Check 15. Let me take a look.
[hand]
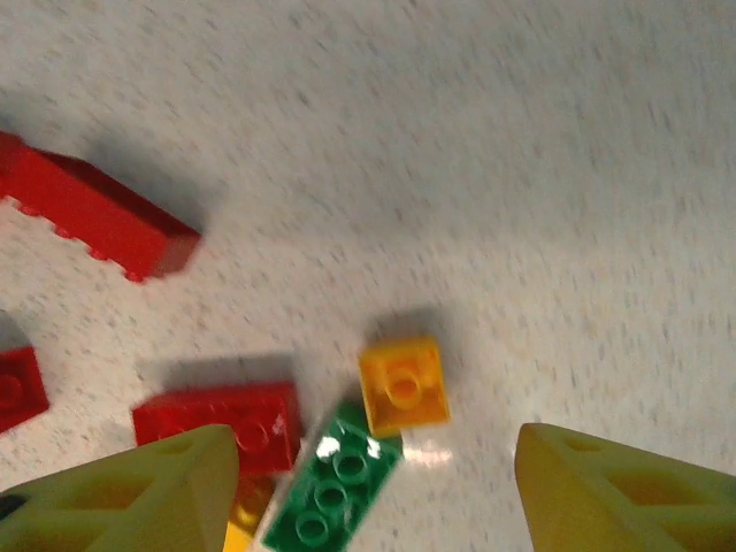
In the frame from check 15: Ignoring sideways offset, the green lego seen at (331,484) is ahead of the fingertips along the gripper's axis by 6 cm.
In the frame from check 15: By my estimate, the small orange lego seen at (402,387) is 18 cm from the camera.
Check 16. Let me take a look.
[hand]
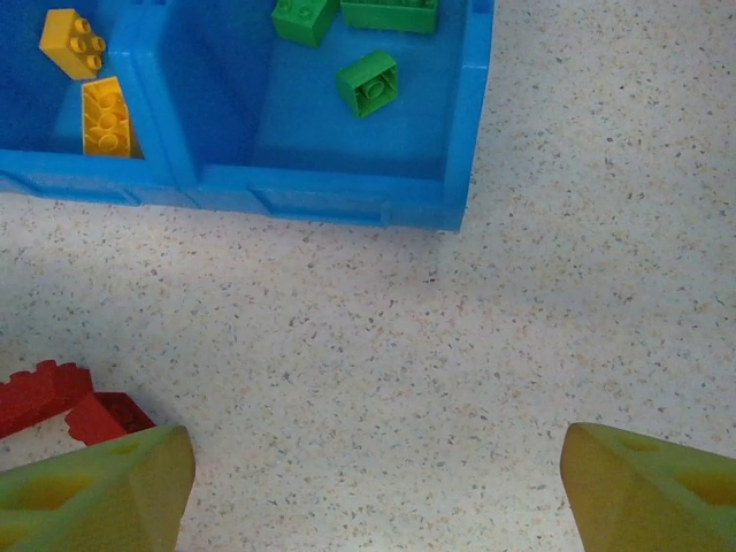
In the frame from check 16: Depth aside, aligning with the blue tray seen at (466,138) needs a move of 4 cm right and 4 cm up.
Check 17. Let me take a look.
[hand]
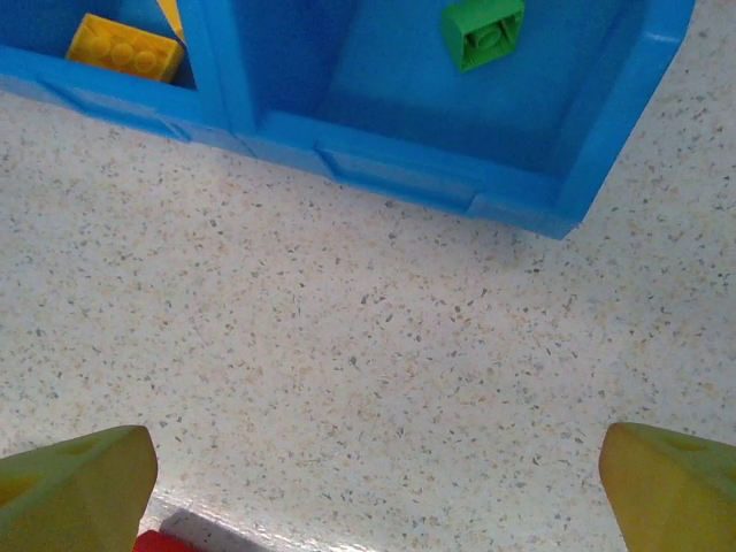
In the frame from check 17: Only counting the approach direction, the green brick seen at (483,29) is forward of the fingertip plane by 18 cm.
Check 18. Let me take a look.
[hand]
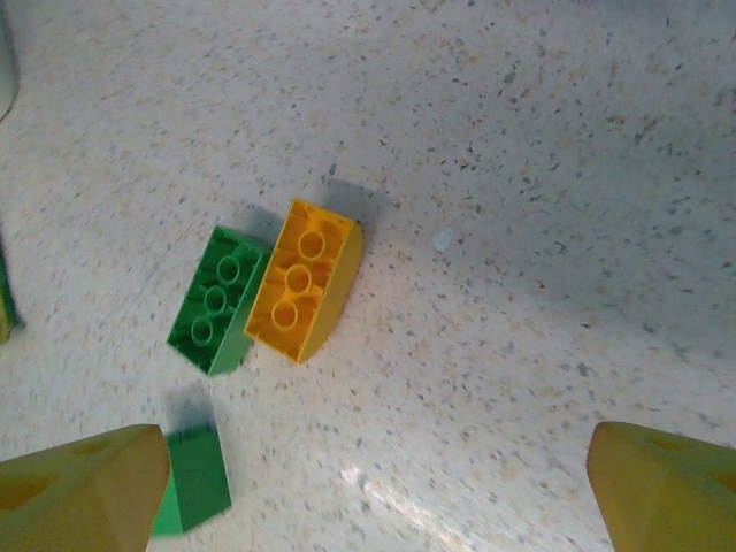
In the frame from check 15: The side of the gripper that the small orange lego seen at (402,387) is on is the right.
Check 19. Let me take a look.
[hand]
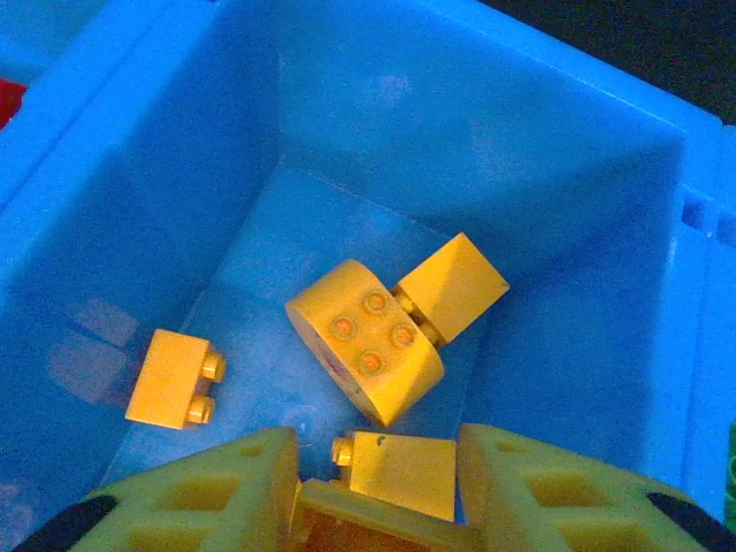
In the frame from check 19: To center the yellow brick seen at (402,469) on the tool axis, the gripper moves 1 cm right and 6 cm down.
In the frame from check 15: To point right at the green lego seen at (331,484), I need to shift 2 cm left and 8 cm down.
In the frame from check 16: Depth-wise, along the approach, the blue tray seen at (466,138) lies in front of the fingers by 13 cm.
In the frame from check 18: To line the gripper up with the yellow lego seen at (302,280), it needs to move 3 cm left.
